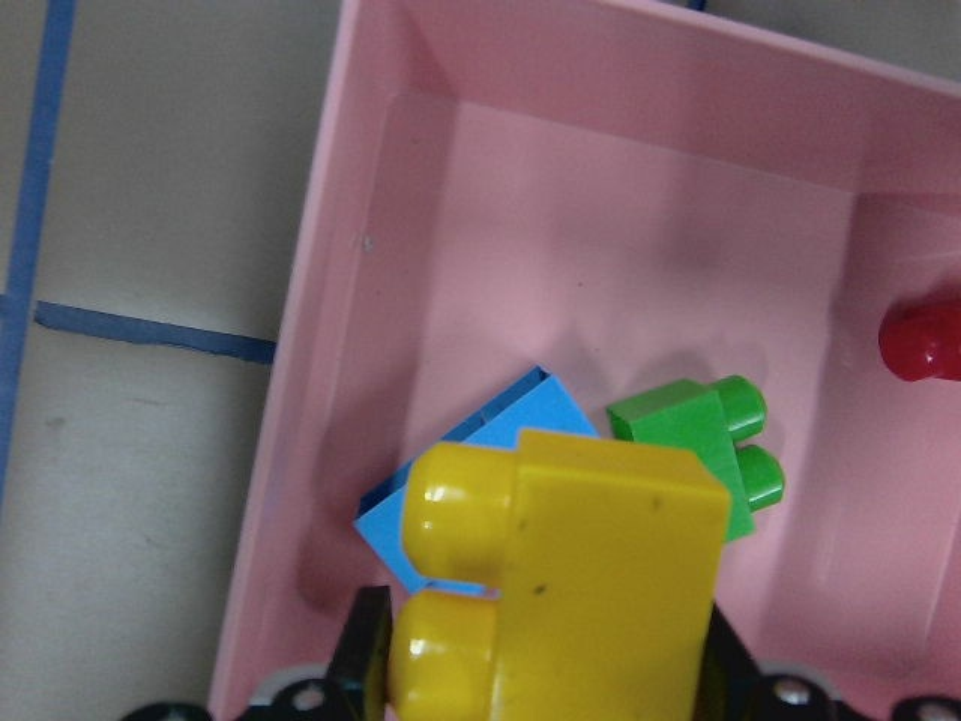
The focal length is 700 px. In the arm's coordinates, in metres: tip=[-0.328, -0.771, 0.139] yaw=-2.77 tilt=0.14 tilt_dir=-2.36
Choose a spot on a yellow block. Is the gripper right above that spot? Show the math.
Yellow block: pixel (565, 577)
Going straight down, the gripper lands at: (538, 613)
Gap right in the picture: about -0.002 m
Gap up in the picture: about 0.022 m
Picture right, in the arm's axes = (cos(yaw), sin(yaw)) = (cos(-2.77), sin(-2.77)) = (-0.932, -0.363)
Picture up, in the arm's axes = (-sin(yaw), cos(yaw)) = (0.363, -0.932)
Move = gap right * picture right + gap up * picture up = -0.002 * (-0.932, -0.363) + 0.022 * (0.363, -0.932) = (0.010, -0.020) m
Goal = tip + move = (-0.328, -0.771) + (0.010, -0.020) = (-0.318, -0.791) m
Distance to move = sqrt(0.010^2 + (-0.020)^2) = 0.022 m
Lined up (within 0.02 m)? 0.022 >= 0.02, so no
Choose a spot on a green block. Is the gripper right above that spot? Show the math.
Green block: pixel (706, 436)
Going straight down, the gripper lands at: (538, 613)
Gap right in the picture: about 0.088 m
Gap up in the picture: about 0.022 m
Picture right, in the arm's axes = (cos(yaw), sin(yaw)) = (cos(-2.77), sin(-2.77)) = (-0.932, -0.363)
Picture up, in the arm's axes = (-sin(yaw), cos(yaw)) = (0.363, -0.932)
Move = gap right * picture right + gap up * picture up = 0.088 * (-0.932, -0.363) + 0.022 * (0.363, -0.932) = (-0.074, -0.052) m
Goal = tip + move = (-0.328, -0.771) + (-0.074, -0.052) = (-0.402, -0.823) m
Distance to move = sqrt((-0.074)^2 + (-0.052)^2) = 0.090 m
Lined up (within 0.02 m)? 0.090 >= 0.02, so no
